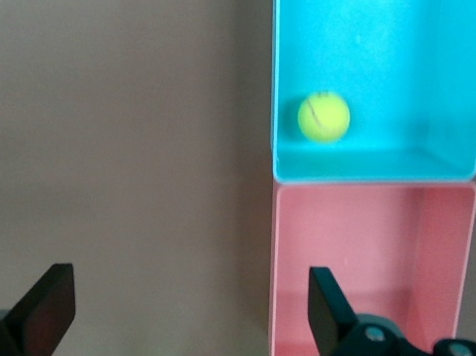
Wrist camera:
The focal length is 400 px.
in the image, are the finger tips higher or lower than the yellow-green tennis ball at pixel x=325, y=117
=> Lower.
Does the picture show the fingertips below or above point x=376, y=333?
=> Above.
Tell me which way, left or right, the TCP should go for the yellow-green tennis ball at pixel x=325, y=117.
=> Right.
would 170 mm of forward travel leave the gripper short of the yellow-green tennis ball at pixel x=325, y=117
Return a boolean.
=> True
